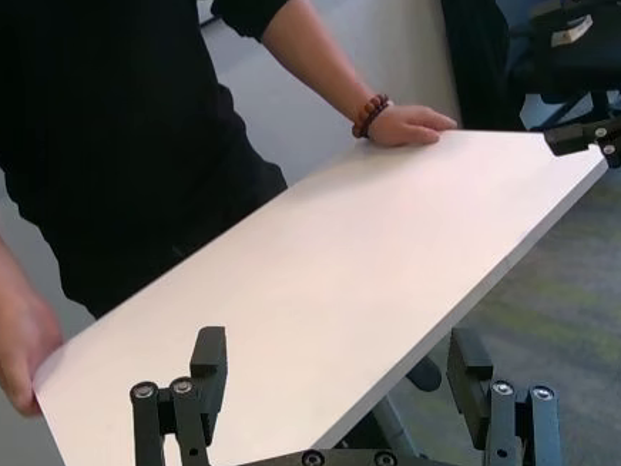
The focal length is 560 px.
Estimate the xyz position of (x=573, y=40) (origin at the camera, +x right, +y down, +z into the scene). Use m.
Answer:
(0.854, -0.624, 1.784)

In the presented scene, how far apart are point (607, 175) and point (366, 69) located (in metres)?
0.893

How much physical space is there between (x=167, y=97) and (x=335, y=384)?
47.1 cm

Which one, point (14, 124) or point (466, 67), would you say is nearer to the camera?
point (14, 124)

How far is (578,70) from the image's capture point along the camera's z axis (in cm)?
163.3

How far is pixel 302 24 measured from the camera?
79.1 centimetres

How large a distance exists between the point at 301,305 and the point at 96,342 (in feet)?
0.879

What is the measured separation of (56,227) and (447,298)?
583 mm

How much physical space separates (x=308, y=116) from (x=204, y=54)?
87.6cm

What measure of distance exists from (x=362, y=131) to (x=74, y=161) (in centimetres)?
39.3

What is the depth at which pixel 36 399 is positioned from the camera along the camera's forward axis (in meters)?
0.607

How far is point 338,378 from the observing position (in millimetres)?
444

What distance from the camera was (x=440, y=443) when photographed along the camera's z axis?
4.239ft

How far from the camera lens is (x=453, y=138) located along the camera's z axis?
0.730m

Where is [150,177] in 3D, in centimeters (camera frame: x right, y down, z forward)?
(-22.3, -7.7, 77.1)

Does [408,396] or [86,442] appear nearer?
[86,442]

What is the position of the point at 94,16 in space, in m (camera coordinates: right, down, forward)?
(-0.259, -0.260, 0.651)

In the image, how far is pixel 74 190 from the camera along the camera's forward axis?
74.9cm

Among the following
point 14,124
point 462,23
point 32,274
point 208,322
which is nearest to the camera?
point 208,322

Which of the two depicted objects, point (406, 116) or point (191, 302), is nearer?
point (191, 302)

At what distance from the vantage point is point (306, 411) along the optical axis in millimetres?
429

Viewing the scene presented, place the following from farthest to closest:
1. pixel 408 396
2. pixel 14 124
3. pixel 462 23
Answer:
pixel 462 23 > pixel 408 396 > pixel 14 124

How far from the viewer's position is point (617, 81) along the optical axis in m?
1.576
